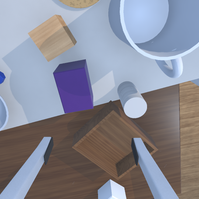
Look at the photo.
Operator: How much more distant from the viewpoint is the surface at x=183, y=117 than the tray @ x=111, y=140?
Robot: approx. 102.2 cm
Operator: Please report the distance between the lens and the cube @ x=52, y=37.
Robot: approx. 21.5 cm
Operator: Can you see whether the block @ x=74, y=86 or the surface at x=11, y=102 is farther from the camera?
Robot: the surface at x=11, y=102
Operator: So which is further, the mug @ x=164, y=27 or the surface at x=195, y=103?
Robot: the surface at x=195, y=103
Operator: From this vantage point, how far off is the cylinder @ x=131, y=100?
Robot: approx. 22.6 cm
